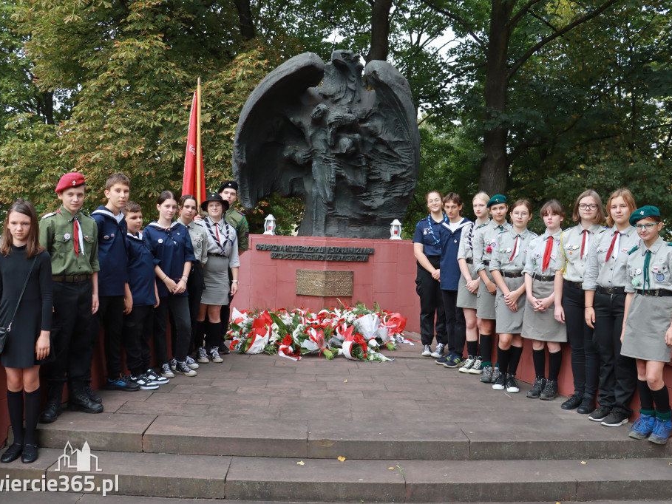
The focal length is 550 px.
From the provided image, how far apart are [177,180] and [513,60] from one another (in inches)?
393

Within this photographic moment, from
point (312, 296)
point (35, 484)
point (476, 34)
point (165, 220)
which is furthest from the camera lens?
point (476, 34)

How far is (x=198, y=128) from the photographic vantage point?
23.0 feet

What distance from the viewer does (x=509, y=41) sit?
15418 mm

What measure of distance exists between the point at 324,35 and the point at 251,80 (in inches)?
240

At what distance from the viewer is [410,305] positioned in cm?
767

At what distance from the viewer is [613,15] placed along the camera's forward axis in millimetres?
13771

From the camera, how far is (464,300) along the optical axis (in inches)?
216

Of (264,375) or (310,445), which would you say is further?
(264,375)

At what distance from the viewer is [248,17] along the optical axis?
15.9 metres

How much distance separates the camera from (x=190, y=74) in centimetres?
1355

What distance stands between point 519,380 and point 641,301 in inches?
70.4

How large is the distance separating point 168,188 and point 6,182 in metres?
4.07

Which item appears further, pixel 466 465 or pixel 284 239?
pixel 284 239

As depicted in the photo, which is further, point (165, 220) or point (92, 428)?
point (165, 220)

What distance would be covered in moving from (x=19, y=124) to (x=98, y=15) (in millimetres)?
4845

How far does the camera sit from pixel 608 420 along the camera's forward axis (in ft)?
13.4

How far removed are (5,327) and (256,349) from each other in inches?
124

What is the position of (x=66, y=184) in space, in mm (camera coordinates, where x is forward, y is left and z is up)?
(3881, 1911, 480)

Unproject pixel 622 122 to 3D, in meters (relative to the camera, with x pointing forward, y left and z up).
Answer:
(13.53, -7.08, 3.21)

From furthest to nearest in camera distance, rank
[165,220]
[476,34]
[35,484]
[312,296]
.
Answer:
[476,34] > [312,296] > [165,220] > [35,484]

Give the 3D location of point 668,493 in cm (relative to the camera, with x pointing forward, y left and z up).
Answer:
(344, -209, -152)

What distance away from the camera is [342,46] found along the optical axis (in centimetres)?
1775
